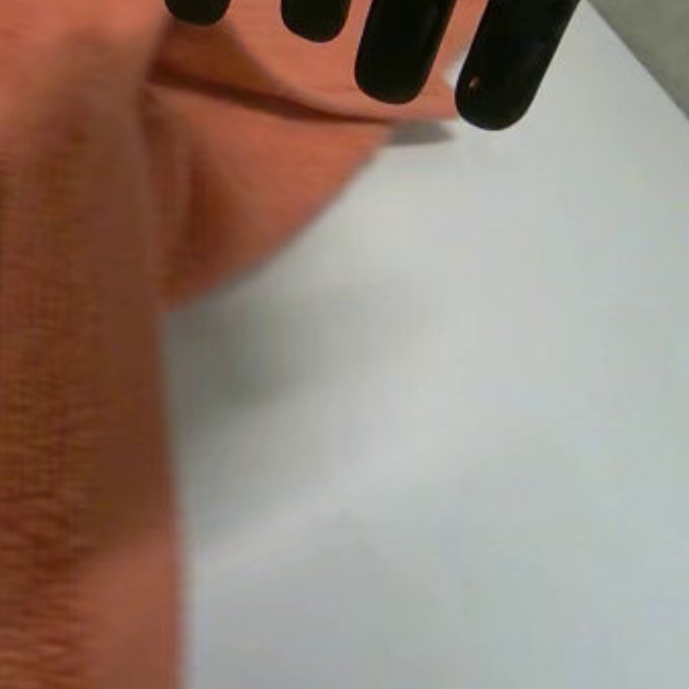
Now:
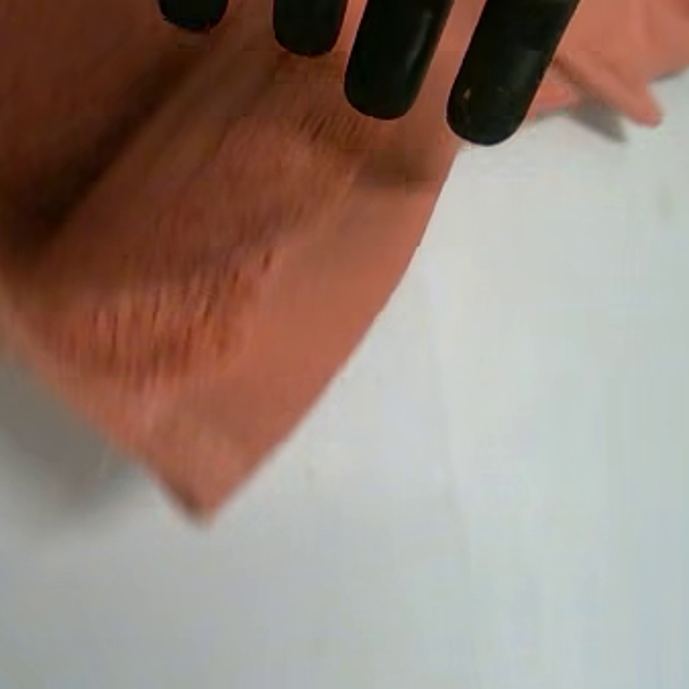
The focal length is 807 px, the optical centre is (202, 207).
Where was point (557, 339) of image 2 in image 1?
[415, 323]
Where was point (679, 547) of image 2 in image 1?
[609, 455]
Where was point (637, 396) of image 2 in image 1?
[517, 337]
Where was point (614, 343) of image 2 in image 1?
[477, 300]
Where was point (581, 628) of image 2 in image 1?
[532, 578]
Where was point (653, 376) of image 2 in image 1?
[527, 311]
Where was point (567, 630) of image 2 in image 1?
[517, 587]
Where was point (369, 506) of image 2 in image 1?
[268, 565]
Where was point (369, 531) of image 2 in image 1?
[276, 588]
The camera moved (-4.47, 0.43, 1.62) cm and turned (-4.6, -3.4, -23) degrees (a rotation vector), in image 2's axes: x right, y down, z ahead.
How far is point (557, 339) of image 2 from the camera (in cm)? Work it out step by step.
Match in image 1: (415, 323)
Lens distortion: small
Corrected for the turn = (415, 323) rotated by (4.6, 3.4, 23) degrees = (413, 344)
Shift in x = 413 - 557 = -144 px
Pixels from centre = 413 - 202 = 211 px
Depth = (focal length · move right - pixels from centre · move ahead) / shift = (807 · (-4.47) - 211 · 1.62) / (-144) = (-3607.29 - 341.82) / (-144) = -3949.11 / (-144) = 27.4 cm
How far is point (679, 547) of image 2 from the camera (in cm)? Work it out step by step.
Match in image 1: (609, 455)
Lens distortion: too large to triangulate
Depth ≈ 28.7 cm
